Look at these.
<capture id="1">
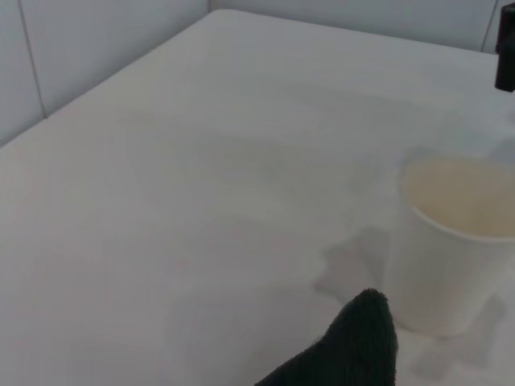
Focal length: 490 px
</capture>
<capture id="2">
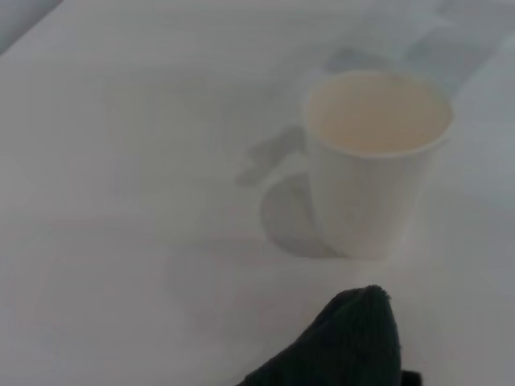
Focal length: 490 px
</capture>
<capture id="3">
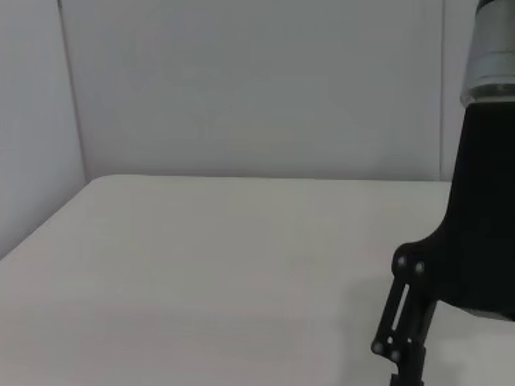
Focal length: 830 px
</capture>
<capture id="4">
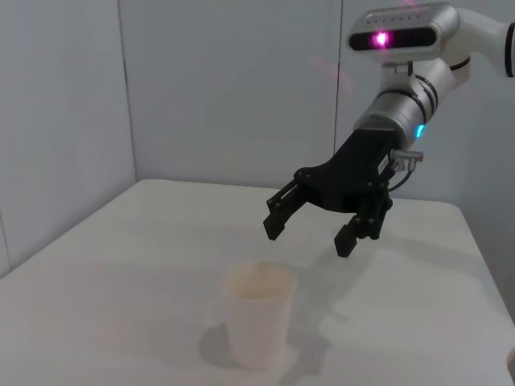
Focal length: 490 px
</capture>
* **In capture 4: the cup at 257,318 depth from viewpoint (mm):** 429
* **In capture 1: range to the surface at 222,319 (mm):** 273
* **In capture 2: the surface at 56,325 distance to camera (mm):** 246
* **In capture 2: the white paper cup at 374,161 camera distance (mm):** 209
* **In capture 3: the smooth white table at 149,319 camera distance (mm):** 622
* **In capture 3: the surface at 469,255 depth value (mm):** 360
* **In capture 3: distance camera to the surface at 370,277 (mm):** 675
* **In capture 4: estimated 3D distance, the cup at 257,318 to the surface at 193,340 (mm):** 104
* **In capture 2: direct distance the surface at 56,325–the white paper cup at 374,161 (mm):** 173
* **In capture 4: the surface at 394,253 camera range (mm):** 697
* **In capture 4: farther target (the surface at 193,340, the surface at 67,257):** surface at 67,257
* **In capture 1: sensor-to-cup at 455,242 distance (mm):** 223
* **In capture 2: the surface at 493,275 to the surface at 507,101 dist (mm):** 182
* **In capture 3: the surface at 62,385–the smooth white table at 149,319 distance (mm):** 95
